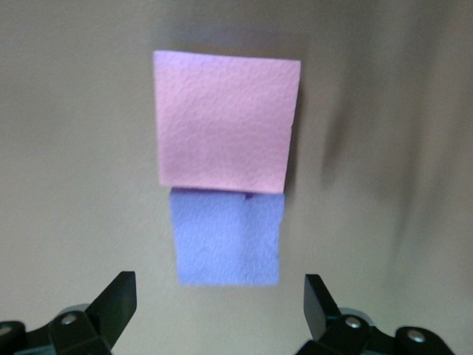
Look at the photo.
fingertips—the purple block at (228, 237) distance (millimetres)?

31 mm from the fingertips.

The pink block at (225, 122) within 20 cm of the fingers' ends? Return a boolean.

True

